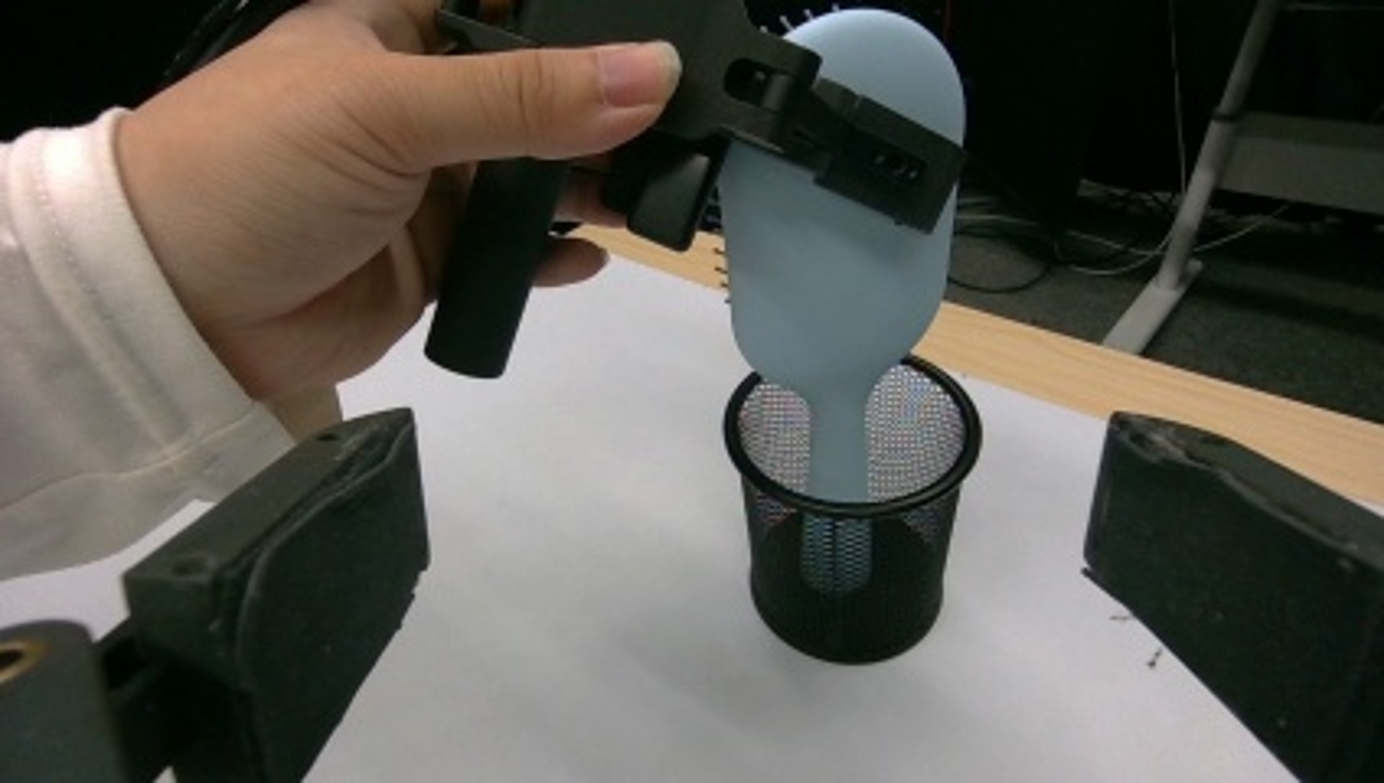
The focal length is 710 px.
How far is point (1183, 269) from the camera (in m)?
1.48
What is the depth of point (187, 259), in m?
0.14
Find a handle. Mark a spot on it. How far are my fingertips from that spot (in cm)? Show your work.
Where the fingertips would meet: at (746, 445), depth ≈ 11.2 cm
Handle: at (517, 187), depth ≈ 19.0 cm
Ahead = object depth - fingertip depth = 19.0 - 11.2 = 7.8 cm
Right of the fingertips ≈ -5.5 cm
Down from the fingertips ≈ -6.3 cm
Straight-line distance = sqrt(ahead^2 + right^2 + down^2) = sqrt(7.8^2 + (-5.5)^2 + (-6.3)^2) = 11.4 cm
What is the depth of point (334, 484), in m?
0.07
